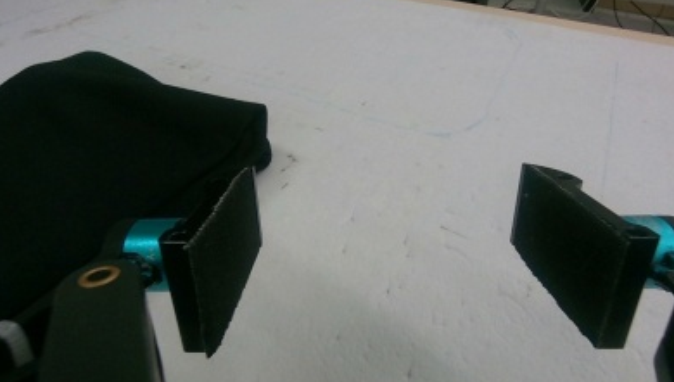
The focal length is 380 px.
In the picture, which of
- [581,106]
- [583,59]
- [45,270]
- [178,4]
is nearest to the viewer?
[45,270]

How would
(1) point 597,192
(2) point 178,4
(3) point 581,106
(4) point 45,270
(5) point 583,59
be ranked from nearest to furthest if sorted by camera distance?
(4) point 45,270 → (1) point 597,192 → (3) point 581,106 → (5) point 583,59 → (2) point 178,4

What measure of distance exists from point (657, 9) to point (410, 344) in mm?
2075

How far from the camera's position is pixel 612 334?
71 millimetres

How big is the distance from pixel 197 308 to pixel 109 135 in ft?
0.575

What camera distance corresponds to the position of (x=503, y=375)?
131 millimetres

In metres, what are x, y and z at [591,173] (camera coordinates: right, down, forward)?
(0.139, -0.009, 0.199)

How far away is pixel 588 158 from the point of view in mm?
208

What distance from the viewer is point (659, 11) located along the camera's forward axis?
1.527m

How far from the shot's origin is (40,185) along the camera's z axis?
0.624 ft

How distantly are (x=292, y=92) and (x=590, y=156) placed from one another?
0.193 metres

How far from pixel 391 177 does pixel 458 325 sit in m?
0.087

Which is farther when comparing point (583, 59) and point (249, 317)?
point (583, 59)

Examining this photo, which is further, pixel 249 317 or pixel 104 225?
pixel 104 225

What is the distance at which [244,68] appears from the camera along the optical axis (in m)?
0.297

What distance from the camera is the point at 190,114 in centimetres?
20.9

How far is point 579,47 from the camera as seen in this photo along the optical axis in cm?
30.0

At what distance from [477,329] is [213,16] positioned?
0.368 metres

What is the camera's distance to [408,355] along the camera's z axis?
0.138 metres

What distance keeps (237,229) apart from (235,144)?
0.401ft

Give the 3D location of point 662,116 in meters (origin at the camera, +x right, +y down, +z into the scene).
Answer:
(0.208, -0.048, 0.231)

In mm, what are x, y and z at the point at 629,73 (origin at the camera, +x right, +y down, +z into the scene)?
(217, -87, 269)

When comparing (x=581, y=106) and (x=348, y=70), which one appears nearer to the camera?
(x=581, y=106)
